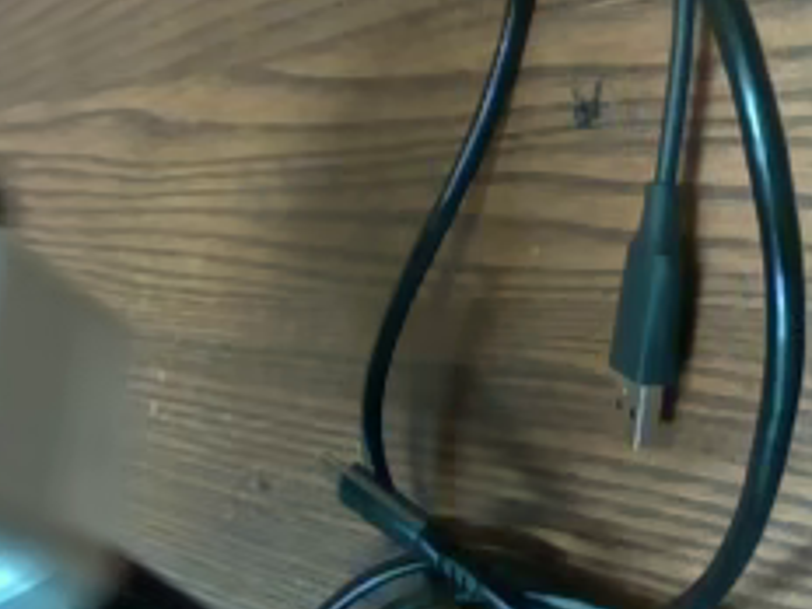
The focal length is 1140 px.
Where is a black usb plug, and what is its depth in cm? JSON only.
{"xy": [649, 316], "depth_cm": 21.2}
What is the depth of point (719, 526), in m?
0.21
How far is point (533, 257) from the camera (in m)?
0.24
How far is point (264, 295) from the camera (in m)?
0.30
